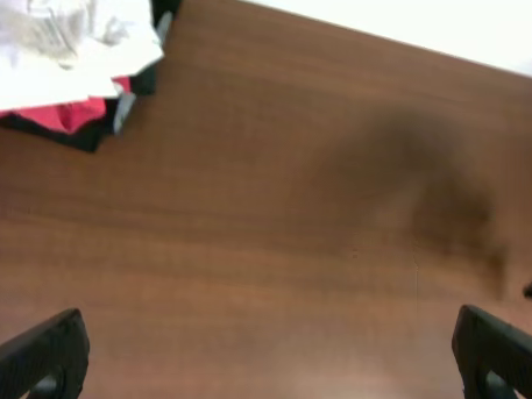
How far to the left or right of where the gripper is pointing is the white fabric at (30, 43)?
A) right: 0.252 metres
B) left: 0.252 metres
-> B)
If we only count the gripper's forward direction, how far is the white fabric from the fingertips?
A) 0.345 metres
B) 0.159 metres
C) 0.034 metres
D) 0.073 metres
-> A)
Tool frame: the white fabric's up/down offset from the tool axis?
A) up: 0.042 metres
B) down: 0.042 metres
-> A)
